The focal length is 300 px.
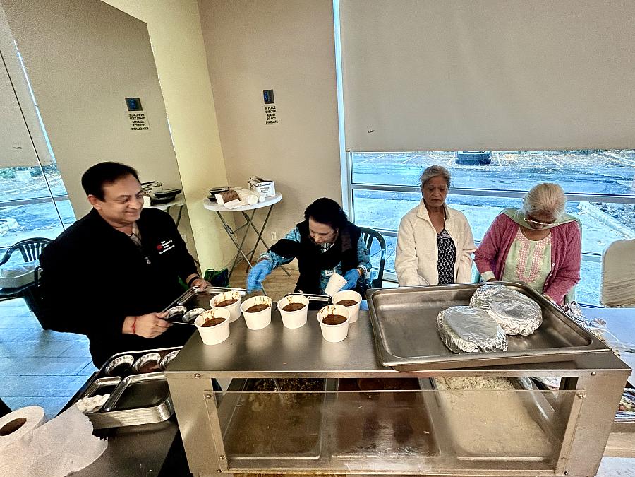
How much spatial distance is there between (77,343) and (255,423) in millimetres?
2303

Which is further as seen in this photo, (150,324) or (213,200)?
(213,200)

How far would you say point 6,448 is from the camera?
2.22ft

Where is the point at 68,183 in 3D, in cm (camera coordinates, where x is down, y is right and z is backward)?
(-36, -162, -198)

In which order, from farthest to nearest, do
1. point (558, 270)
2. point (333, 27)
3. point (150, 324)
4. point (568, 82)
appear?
point (333, 27)
point (568, 82)
point (558, 270)
point (150, 324)

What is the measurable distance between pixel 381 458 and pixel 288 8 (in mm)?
3370

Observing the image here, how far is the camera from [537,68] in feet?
7.18

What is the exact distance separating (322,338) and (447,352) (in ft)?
1.01

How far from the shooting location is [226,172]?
12.0 ft

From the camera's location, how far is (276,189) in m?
3.50

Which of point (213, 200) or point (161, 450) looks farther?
point (213, 200)

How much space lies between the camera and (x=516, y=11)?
2133mm

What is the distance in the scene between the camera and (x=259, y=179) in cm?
332

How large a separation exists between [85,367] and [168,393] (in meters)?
1.78

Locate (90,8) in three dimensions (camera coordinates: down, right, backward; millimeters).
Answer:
(-1601, -1584, -2119)

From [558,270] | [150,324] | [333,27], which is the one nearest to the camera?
[150,324]

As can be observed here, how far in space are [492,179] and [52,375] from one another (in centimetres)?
382

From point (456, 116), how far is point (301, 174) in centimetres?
158

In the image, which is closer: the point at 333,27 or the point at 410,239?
the point at 410,239

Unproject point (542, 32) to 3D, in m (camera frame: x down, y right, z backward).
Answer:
(-1.43, 1.56, -2.11)

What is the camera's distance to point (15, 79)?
1700 millimetres

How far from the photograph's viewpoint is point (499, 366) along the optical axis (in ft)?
2.16

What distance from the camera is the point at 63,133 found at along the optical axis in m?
1.96
